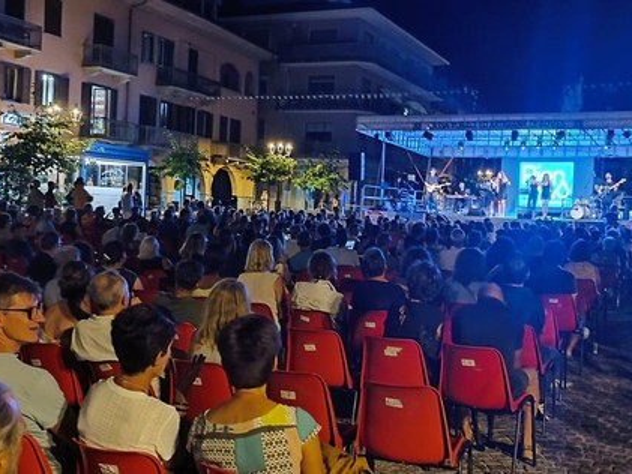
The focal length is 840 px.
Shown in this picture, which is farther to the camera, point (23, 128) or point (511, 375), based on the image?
point (23, 128)

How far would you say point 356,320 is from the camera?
262 inches

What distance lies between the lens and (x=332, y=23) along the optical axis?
146 ft

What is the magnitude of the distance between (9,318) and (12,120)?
24.4m

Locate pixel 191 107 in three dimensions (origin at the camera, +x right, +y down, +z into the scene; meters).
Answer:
(-5.66, -5.90, 38.05)

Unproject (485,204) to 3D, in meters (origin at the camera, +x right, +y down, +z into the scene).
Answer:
(5.95, -1.13, 29.66)

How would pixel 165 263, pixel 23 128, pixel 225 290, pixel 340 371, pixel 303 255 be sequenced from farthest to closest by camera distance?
pixel 23 128, pixel 303 255, pixel 165 263, pixel 340 371, pixel 225 290

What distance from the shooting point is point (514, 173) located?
31295mm

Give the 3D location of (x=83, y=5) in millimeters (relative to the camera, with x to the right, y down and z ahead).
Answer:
(-8584, -8555, 30787)

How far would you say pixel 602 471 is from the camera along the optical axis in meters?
5.40

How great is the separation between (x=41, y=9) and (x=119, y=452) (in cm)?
2870

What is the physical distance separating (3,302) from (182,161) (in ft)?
97.7

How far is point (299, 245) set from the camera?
1058 cm

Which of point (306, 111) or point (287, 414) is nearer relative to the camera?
point (287, 414)

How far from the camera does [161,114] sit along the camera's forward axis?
35933mm

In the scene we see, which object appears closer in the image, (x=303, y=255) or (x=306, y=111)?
(x=303, y=255)

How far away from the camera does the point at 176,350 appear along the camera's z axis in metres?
5.47

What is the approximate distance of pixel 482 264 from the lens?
651 cm

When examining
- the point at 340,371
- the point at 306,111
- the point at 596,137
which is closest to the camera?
the point at 340,371

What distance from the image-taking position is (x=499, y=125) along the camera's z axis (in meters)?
23.0

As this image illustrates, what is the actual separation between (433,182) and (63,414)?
25895mm

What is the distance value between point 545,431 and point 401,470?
1.47m

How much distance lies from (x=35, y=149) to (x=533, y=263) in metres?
15.5
